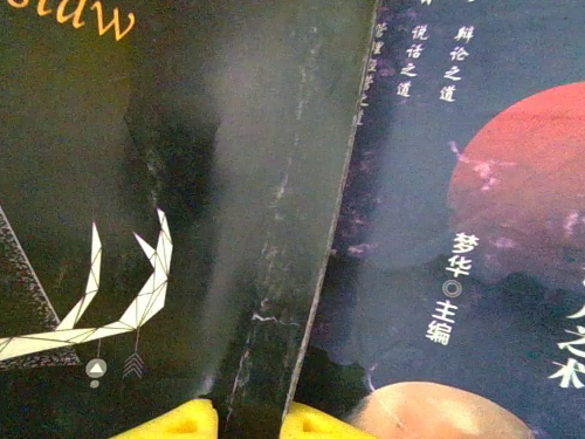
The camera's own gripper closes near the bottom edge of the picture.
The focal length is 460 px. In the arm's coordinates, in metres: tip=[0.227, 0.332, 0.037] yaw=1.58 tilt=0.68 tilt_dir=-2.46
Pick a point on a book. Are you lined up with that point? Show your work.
Book: at (110, 158)
Going straight down, the gripper lands at: (252, 426)
Offset right in the picture ~ -0.035 m
Offset up in the picture ~ 0.059 m
Picture right, in the arm's axes = (cos(yaw), sin(yaw)) = (cos(1.58), sin(1.58)) = (-0.009, 1.000)
Picture up, in the arm's axes = (-sin(yaw), cos(yaw)) = (-1.000, -0.009)
Move = offset right * picture right + offset up * picture up = -0.035 * (-0.009, 1.000) + 0.059 * (-1.000, -0.009) = (-0.059, -0.036) m
Goal = tip + move = (0.227, 0.332) + (-0.059, -0.036) = (0.168, 0.296) m
Distance to move = sqrt((-0.059)**2 + (-0.036)**2) = 0.069 m
Lined up (within 0.02 m)? 0.069 >= 0.02, so no
